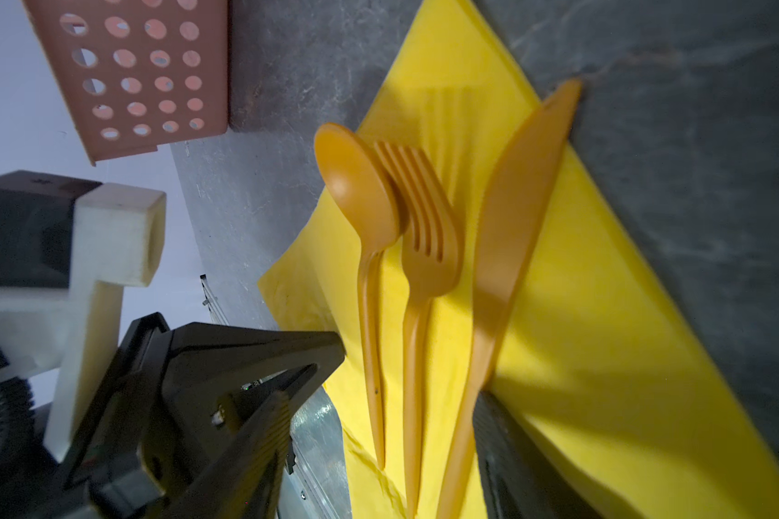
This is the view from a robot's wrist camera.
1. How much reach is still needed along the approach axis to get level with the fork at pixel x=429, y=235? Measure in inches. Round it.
Approximately 1in.
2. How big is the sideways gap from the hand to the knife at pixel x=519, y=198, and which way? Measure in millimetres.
Should be 33mm right.
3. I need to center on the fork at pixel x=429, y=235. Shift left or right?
Right, that's it.
